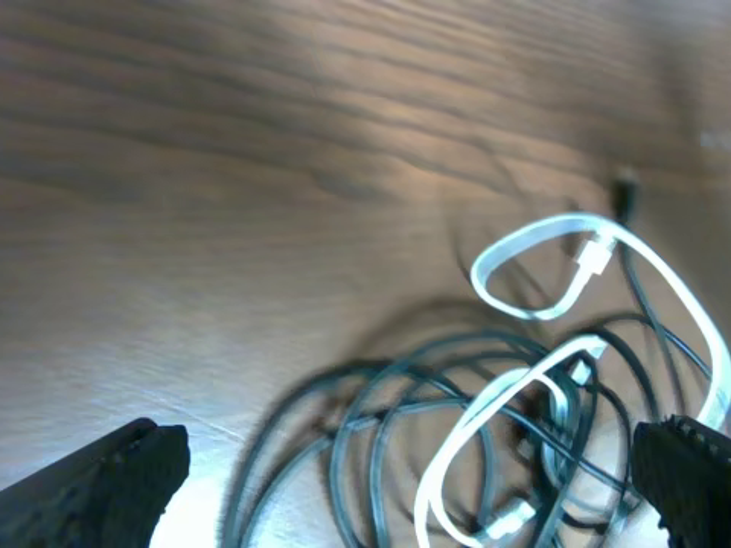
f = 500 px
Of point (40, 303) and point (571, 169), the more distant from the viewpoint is point (571, 169).
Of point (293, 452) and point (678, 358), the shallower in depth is point (293, 452).
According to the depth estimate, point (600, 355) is 27.8 cm from the camera.
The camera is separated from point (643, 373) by 29.8 cm.
